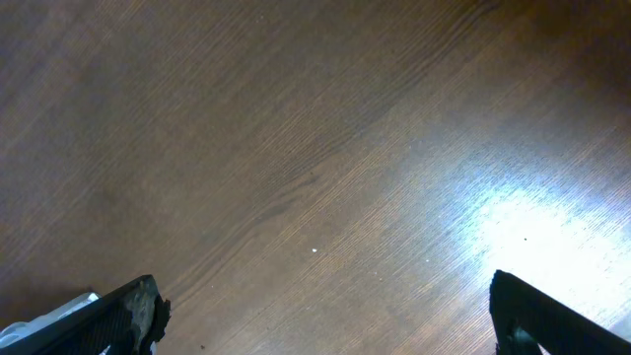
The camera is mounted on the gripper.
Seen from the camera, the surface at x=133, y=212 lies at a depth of 14.8 inches.
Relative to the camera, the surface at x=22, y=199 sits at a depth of 14.9 inches.
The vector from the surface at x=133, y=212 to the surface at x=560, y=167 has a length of 19.6 inches.
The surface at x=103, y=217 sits 14.9 inches from the camera.
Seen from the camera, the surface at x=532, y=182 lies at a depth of 14.3 inches.
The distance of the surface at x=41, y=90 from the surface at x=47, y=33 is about 2.5 inches.
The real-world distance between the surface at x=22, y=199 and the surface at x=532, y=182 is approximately 23.6 inches.
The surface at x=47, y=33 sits 14.1 inches from the camera.
